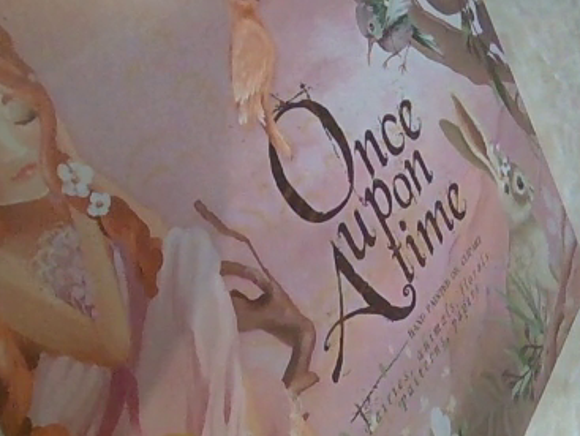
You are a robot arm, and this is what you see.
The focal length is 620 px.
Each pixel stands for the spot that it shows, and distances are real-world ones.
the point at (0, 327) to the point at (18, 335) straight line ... 0.3 cm
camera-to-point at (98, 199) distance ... 9.9 cm
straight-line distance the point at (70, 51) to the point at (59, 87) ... 0.7 cm
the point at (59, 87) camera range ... 9.8 cm
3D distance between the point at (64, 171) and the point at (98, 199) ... 0.7 cm
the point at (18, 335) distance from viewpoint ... 8.8 cm
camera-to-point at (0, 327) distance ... 8.6 cm
